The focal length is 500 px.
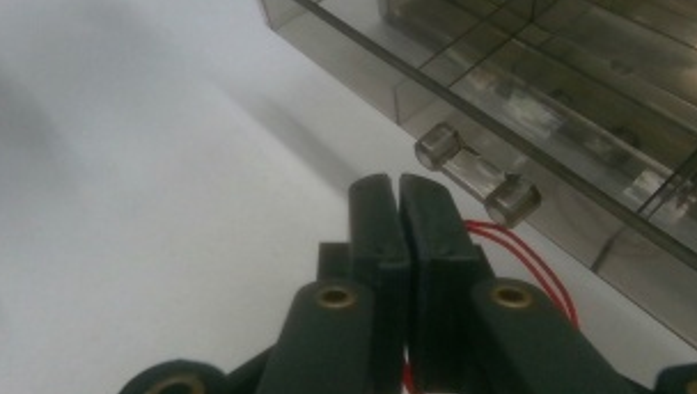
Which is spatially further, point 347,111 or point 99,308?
point 347,111

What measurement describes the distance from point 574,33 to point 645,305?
3.75 inches

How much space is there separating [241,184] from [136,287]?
0.179 ft

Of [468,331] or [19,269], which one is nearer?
[468,331]

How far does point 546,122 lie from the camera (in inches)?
7.59

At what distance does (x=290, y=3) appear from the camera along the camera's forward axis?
16.5cm

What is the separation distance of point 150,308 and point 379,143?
0.107m

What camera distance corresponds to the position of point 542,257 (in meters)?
0.169

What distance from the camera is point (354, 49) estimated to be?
150 mm

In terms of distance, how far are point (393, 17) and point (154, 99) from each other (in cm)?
12.1

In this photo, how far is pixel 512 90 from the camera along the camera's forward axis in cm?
20.2

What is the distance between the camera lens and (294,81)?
230mm

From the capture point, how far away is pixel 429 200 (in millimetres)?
92

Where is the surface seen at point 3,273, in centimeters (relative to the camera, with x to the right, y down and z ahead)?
(-13.2, 2.9, 19.0)

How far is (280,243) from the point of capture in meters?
0.183

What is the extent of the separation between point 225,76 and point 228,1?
6.3cm

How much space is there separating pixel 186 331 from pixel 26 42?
0.686ft

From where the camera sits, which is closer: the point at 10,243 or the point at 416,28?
the point at 10,243

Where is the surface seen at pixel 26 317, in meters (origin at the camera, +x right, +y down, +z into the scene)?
(-0.116, 0.043, 0.178)

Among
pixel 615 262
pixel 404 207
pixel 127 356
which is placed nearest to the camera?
pixel 404 207

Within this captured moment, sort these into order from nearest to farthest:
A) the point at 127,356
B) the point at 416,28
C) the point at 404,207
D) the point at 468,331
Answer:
the point at 468,331
the point at 404,207
the point at 127,356
the point at 416,28

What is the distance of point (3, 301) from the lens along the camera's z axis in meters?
0.183

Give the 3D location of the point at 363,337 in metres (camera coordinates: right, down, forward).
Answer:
(0.002, 0.018, 0.064)
